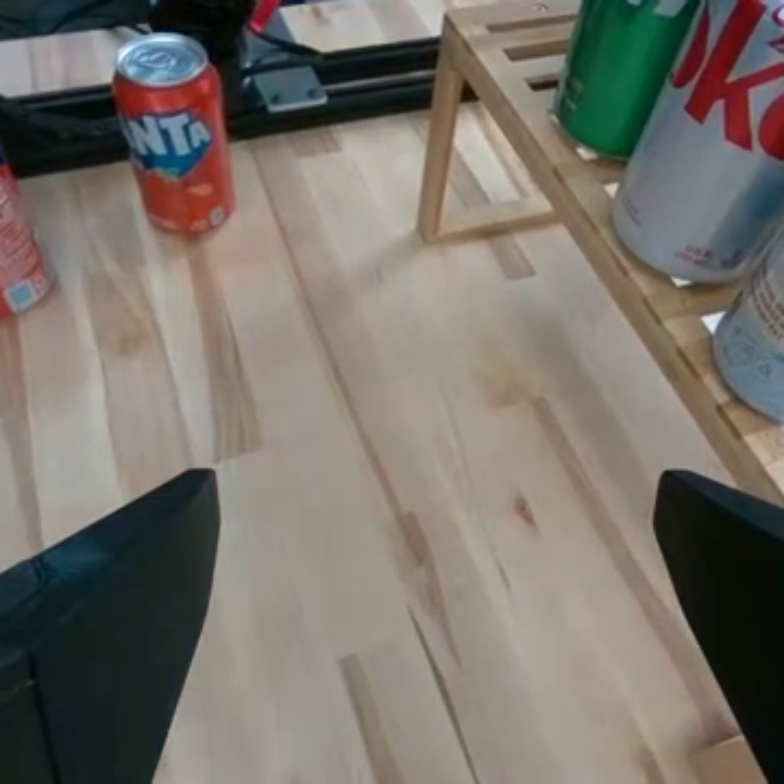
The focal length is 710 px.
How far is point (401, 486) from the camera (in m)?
0.410
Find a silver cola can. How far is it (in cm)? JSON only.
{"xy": [782, 64], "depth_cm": 20.5}
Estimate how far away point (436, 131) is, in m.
0.448
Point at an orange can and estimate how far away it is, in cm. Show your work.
Position in the image: (168, 94)
Endpoints: (126, 139), (223, 127)
Apparent size = sqrt((223 - 126)^2 + (139 - 127)^2) = 98 px
Actual size ≈ 6.0 cm
Distance from the camera = focal length * actual size / apparent size = 710 * 6.0 / 98 = 43.5 cm
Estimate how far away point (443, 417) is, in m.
0.439
